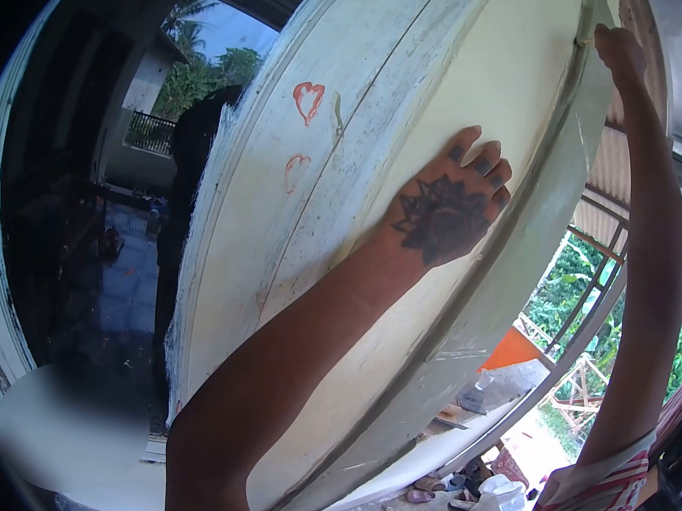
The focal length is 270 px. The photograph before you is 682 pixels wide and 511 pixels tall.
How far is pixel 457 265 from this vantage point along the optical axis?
32.4 centimetres

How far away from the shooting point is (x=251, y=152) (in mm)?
172

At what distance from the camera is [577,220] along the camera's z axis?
8.180 feet

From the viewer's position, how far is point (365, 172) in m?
0.215

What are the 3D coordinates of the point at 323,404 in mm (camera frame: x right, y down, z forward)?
(-31, 225, 362)

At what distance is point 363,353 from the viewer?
0.332 metres

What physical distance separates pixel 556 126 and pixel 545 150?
0.161 ft

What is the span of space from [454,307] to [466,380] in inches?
12.04

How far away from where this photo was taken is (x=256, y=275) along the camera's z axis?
223 mm

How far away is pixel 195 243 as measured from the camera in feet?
0.646

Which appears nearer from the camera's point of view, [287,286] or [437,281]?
[287,286]

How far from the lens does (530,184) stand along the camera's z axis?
29.5cm

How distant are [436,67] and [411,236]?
0.156 meters

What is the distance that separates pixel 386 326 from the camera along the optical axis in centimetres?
32.2

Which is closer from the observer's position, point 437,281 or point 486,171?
point 486,171

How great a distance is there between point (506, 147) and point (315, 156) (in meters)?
0.224

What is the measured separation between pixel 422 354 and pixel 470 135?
0.313m

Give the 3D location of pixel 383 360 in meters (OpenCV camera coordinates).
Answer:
(0.058, 0.148, 0.356)

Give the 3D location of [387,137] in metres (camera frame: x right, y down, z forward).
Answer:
(0.037, -0.098, 0.205)

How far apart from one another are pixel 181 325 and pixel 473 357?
1.690ft
